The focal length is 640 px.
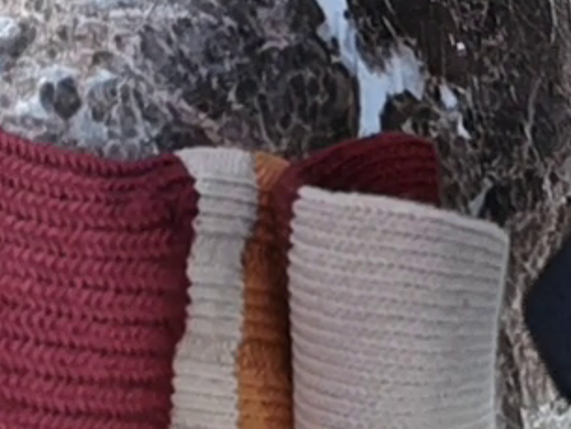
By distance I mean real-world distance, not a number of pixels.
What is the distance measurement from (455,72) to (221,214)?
70mm

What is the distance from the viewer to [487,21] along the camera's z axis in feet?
0.450

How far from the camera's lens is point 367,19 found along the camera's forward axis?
11.7 centimetres

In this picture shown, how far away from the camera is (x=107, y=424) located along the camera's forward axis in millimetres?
70

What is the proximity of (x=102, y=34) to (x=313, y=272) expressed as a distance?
0.046 meters

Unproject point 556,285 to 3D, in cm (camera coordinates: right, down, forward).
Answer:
(3.1, 0.8, 6.9)

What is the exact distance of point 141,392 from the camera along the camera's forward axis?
0.074 metres

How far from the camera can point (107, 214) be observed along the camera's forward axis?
0.074 meters

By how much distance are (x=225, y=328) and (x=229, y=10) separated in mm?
51

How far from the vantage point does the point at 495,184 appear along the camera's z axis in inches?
5.19

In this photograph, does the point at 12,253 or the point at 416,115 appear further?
the point at 416,115

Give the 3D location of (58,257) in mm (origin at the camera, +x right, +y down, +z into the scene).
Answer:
(-25, 5, 69)

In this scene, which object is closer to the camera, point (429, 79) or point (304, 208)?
point (304, 208)

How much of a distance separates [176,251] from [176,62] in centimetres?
3.2

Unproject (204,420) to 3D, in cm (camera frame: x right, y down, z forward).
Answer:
(-1.1, 2.6, 7.9)

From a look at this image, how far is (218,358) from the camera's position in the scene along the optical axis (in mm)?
81

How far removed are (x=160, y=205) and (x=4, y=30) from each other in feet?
0.110

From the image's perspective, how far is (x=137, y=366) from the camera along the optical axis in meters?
0.074

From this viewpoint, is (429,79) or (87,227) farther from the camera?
(429,79)

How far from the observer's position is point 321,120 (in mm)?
108
